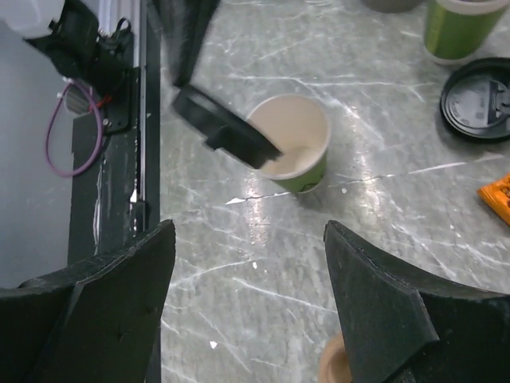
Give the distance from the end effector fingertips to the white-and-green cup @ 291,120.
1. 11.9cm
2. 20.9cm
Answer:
2
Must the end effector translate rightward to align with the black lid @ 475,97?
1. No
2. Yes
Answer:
2
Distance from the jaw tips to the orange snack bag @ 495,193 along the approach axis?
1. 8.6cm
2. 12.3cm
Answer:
2
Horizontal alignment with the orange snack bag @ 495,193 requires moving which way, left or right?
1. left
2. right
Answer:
2
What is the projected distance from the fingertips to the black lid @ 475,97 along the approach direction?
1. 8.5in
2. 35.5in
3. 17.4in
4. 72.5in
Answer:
1
